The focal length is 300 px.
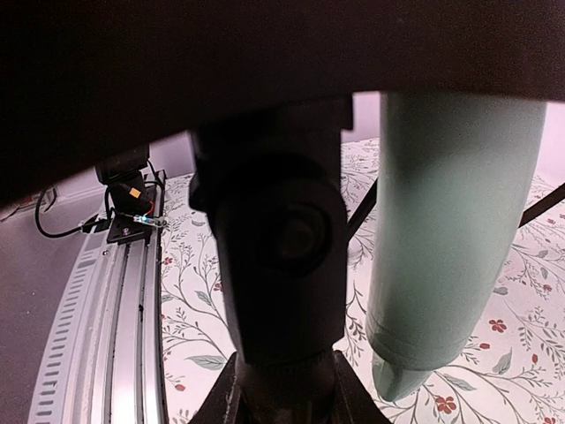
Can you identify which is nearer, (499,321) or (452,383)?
(452,383)

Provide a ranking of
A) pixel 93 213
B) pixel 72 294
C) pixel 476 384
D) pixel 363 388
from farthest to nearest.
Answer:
pixel 93 213
pixel 72 294
pixel 476 384
pixel 363 388

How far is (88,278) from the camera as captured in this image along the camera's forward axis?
1.044ft

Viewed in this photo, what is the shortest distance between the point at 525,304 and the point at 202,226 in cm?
40.8

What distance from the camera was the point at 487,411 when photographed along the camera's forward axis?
0.469 ft

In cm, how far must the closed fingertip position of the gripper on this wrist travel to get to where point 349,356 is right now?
14.2

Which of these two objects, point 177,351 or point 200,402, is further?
point 177,351

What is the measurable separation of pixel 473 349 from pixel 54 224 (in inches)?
26.18

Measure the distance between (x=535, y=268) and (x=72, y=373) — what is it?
0.483 meters

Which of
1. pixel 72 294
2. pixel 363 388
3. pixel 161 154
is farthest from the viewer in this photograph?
pixel 161 154

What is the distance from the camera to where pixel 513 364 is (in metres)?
0.168

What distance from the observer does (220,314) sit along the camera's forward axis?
26.5 cm

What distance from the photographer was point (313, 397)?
0.063 meters

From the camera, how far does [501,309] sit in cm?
22.0

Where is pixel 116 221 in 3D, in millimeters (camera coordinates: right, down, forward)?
(-269, 18, 434)

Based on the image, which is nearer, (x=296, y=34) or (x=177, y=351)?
(x=296, y=34)

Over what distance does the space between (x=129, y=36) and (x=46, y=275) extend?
44.3 cm

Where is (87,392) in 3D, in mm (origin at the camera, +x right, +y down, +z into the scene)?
(-162, 150, 180)

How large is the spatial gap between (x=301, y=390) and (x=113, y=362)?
233 millimetres

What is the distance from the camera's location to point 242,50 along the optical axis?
28 millimetres

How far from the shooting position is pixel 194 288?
29.9 centimetres

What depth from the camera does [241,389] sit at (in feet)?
0.221

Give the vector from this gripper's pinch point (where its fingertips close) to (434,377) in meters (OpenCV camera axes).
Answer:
(0.110, 0.071, 0.086)

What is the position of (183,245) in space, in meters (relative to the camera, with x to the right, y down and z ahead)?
(-0.132, 0.045, 0.377)

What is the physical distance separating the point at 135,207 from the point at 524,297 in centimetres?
53.5

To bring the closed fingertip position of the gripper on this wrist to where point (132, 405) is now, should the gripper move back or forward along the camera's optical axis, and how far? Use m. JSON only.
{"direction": "forward", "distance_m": 0.082}

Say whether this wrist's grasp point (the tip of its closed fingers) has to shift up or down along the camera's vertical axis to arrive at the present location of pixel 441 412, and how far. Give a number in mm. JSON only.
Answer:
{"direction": "down", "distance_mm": 86}
